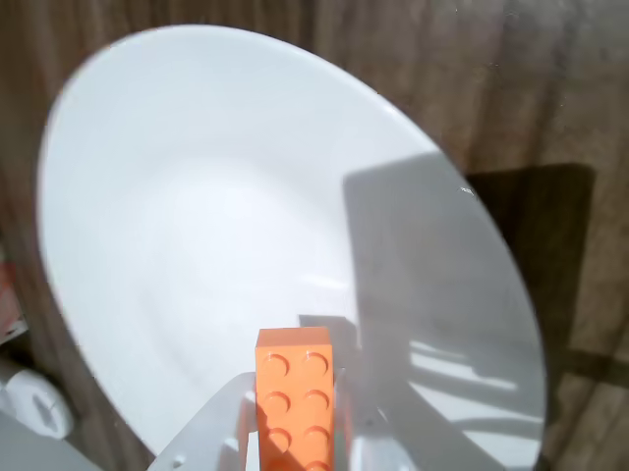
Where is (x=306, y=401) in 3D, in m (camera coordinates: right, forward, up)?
(0.005, 0.089, -0.038)

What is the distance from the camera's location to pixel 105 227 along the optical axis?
0.483ft

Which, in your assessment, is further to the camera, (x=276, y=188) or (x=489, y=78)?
(x=276, y=188)

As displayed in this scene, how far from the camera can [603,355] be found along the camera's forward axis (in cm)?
8.3

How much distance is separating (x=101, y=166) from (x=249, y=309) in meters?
0.079

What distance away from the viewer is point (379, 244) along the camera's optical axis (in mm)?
89

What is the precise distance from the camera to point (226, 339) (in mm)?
144

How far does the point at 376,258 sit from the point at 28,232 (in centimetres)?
21.6

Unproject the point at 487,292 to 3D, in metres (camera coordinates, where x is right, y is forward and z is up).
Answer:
(0.045, 0.077, -0.008)

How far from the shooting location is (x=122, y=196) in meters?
0.137

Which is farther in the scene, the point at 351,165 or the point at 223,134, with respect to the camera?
the point at 223,134

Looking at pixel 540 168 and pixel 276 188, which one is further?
pixel 276 188

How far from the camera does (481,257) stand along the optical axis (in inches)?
2.95

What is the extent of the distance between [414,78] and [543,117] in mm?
30

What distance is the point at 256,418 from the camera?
0.305 feet

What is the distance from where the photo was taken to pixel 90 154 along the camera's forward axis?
130mm

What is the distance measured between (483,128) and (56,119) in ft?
0.461
